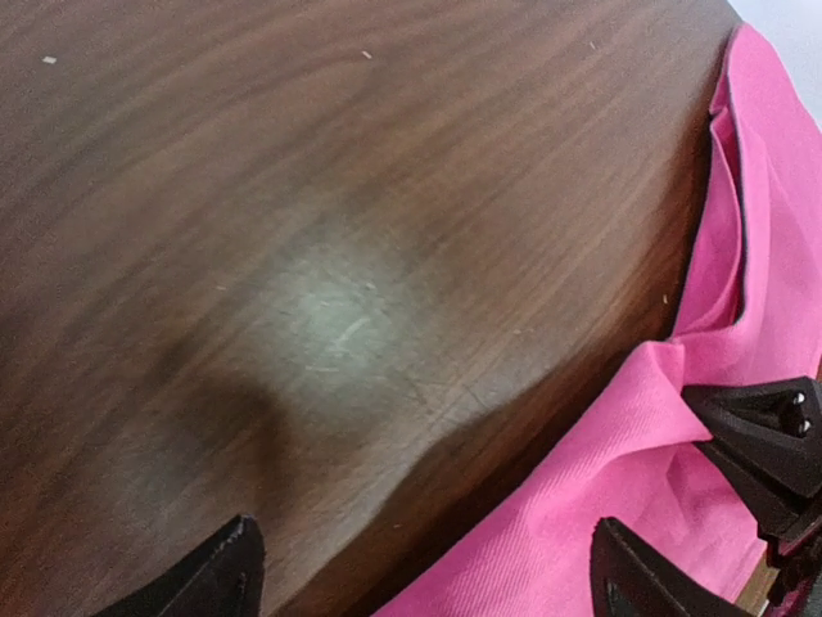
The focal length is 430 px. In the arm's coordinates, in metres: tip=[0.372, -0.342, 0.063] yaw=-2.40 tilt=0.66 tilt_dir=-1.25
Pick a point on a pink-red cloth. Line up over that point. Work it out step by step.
Pink-red cloth: at (749, 320)
Spot straight below the gripper: (378, 493)
Gap right in the picture ~ 0.179 m
Gap up in the picture ~ 0.068 m
Picture right, in the arm's axes = (cos(yaw), sin(yaw)) = (cos(-2.40), sin(-2.40)) = (-0.737, -0.675)
Picture up, in the arm's axes = (-sin(yaw), cos(yaw)) = (0.675, -0.737)
Move = gap right * picture right + gap up * picture up = 0.179 * (-0.737, -0.675) + 0.068 * (0.675, -0.737) = (-0.086, -0.171) m
Goal = tip + move = (0.372, -0.342) + (-0.086, -0.171) = (0.286, -0.513) m
Distance to move = sqrt((-0.086)**2 + (-0.171)**2) = 0.191 m
Already lined up (within 0.02 m)? 0.191 >= 0.02, so no
